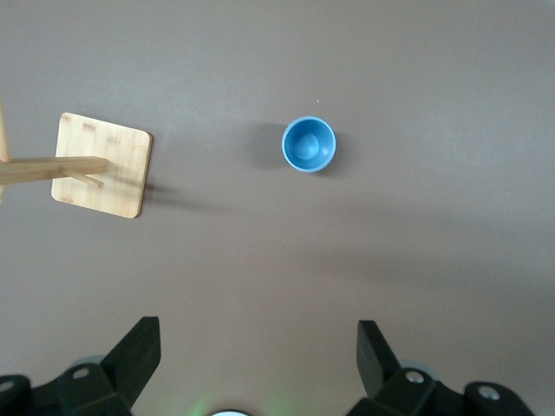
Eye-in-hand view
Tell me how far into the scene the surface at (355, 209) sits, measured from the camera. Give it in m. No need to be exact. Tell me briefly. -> In this image, the depth of the surface at (355, 209) is roughly 0.62m.
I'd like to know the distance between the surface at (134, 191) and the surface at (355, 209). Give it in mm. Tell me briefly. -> Going straight from the surface at (134, 191) to the surface at (355, 209) covers 403mm.
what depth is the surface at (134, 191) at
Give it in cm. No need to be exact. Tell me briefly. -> The surface at (134, 191) sits 61cm from the camera.
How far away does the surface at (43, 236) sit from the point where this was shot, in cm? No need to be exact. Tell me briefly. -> The estimated depth of the surface at (43, 236) from the camera is 63cm.
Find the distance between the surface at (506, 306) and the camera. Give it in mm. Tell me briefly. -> In this image, the depth of the surface at (506, 306) is roughly 642mm.
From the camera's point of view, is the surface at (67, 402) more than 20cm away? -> No
